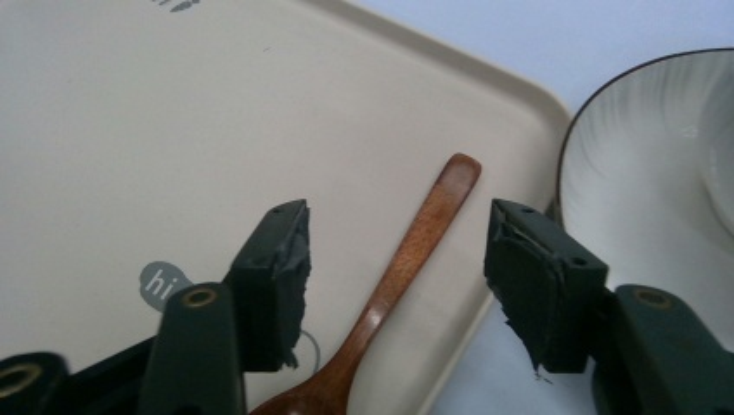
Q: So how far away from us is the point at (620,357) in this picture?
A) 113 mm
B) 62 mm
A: B
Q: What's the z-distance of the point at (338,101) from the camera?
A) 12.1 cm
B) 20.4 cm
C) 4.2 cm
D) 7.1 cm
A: B
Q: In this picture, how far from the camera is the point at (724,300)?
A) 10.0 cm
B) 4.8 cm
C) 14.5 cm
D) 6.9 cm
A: C
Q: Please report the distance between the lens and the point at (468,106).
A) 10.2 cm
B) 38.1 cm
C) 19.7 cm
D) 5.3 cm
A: C
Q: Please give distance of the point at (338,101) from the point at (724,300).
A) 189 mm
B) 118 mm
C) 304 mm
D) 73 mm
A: A
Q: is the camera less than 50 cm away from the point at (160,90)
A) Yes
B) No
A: A
